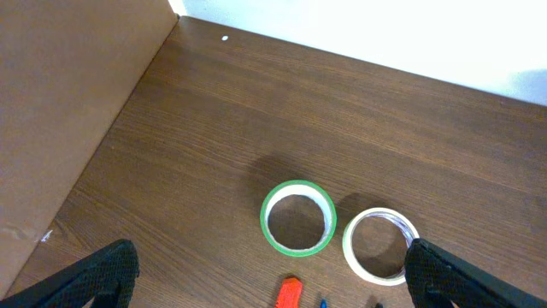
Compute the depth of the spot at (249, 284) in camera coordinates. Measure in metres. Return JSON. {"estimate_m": 0.35}
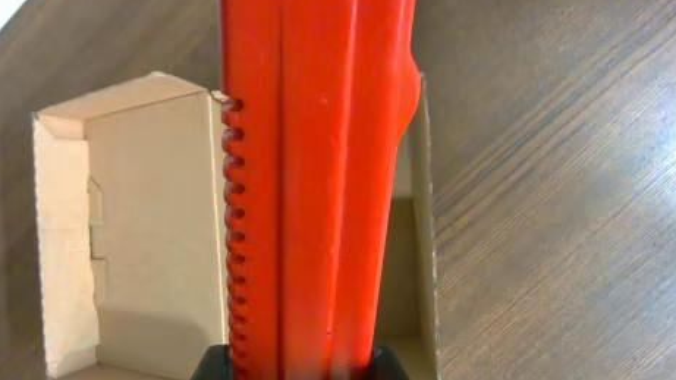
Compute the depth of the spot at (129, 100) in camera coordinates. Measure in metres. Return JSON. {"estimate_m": 0.31}
